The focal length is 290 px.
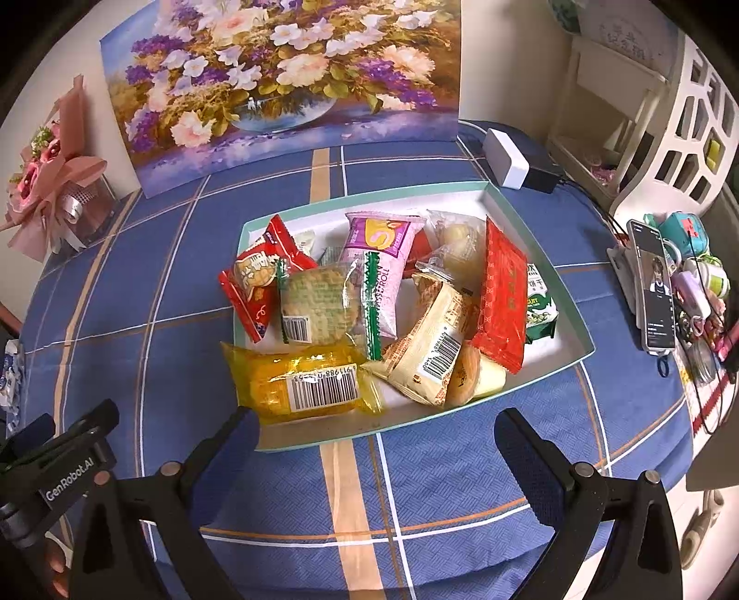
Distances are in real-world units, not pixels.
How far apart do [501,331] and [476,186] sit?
0.679 ft

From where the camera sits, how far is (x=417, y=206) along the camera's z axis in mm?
312

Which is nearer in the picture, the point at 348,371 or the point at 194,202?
the point at 348,371

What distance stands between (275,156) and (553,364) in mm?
491

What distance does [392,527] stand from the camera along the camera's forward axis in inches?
6.68

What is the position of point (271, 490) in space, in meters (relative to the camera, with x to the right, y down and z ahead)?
(-0.080, 0.130, 0.184)

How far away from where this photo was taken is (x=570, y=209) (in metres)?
0.325

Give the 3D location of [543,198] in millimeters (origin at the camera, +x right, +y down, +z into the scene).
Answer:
(248, -185, 333)

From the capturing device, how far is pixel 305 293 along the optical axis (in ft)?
0.594

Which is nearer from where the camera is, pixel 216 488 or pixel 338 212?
pixel 216 488

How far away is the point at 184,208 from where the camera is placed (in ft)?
1.161

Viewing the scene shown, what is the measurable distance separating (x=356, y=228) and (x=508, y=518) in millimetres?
259

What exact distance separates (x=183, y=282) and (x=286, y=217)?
0.149 meters

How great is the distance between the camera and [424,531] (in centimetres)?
16.7

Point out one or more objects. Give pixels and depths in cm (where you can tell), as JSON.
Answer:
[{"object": "flower painting", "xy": [277, 79]}, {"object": "yellow packet", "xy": [300, 383], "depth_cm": 17.6}, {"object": "stand", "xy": [627, 279]}, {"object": "cream packet", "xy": [434, 342], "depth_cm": 19.6}, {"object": "pink packet", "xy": [385, 259], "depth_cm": 19.9}, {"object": "shallow teal-rimmed box", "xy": [566, 300], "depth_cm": 22.5}]

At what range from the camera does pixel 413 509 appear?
17.6cm

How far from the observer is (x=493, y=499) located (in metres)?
0.174

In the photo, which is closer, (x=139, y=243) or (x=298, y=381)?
(x=298, y=381)
